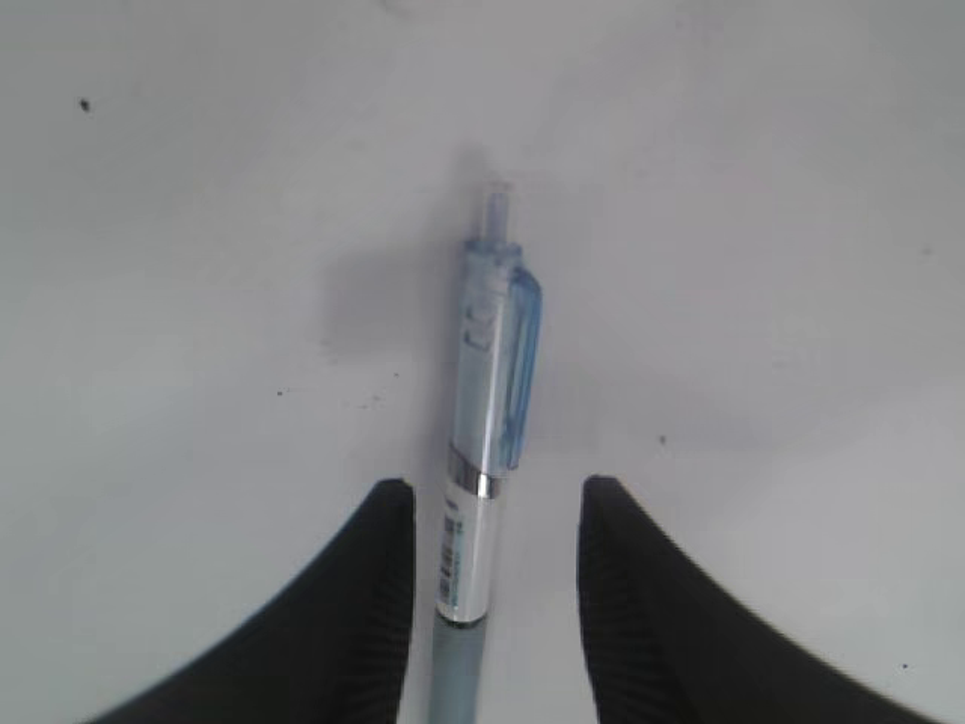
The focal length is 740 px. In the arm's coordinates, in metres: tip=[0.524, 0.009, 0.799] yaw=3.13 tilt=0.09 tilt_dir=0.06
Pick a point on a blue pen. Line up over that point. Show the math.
Blue pen: at (486, 438)
Spot straight below the gripper: (507, 441)
Error right in the picture: about -0.004 m
Error up in the picture: about 0.001 m
Picture right, in the arm's axes = (cos(yaw), sin(yaw)) = (cos(3.13), sin(3.13)) = (-1.000, 0.012)
Picture up, in the arm's axes = (-sin(yaw), cos(yaw)) = (-0.012, -1.000)
Move = error right * picture right + error up * picture up = -0.004 * (-1.000, 0.012) + 0.001 * (-0.012, -1.000) = (0.004, -0.001) m
Goal = tip + move = (0.524, 0.009) + (0.004, -0.001) = (0.528, 0.008) m
Length of the move = sqrt(0.004^2 + (-0.001)^2) = 0.004 m
Lined up already (within 0.02 m)? 0.004 < 0.02, so yes
